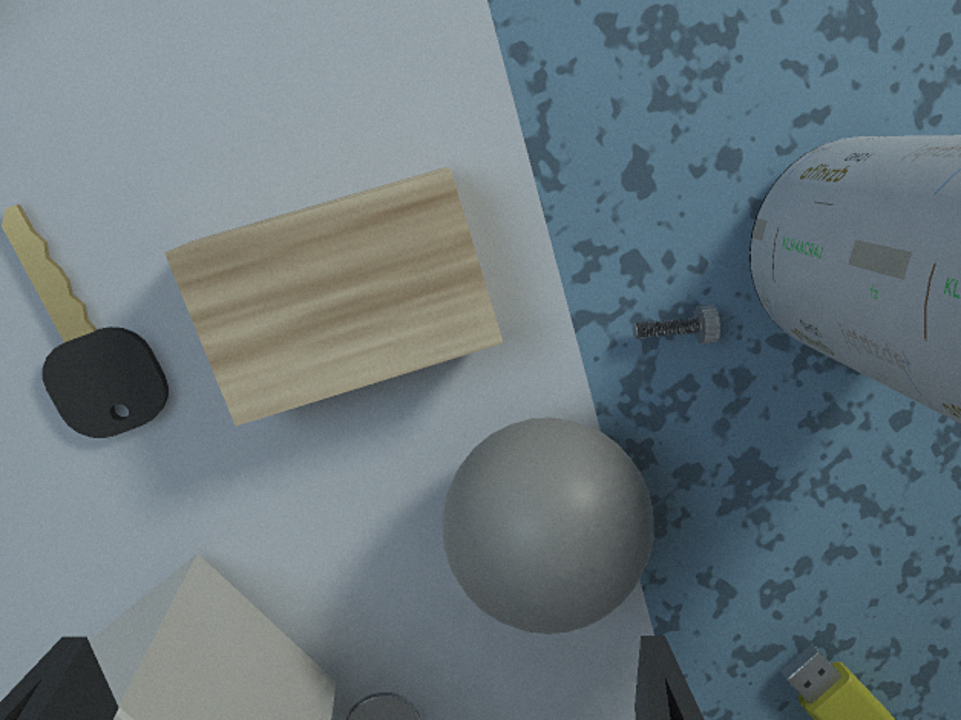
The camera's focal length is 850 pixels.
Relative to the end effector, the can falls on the right.
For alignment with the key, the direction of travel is left.
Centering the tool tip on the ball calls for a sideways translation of 0.025 m to the right.
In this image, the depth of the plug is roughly 0.238 m.
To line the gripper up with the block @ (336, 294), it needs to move 0.019 m to the left.
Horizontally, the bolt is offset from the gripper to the right.
